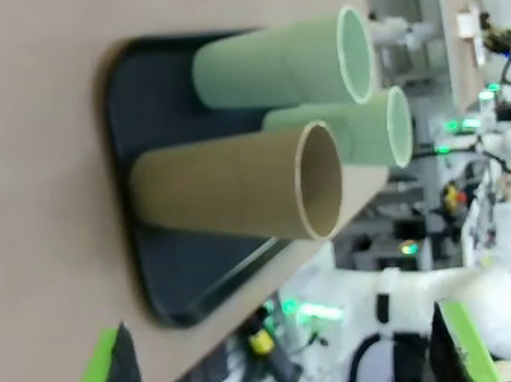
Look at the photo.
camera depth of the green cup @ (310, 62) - 462 mm.
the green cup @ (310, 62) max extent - 173 mm.
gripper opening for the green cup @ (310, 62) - 70 mm.
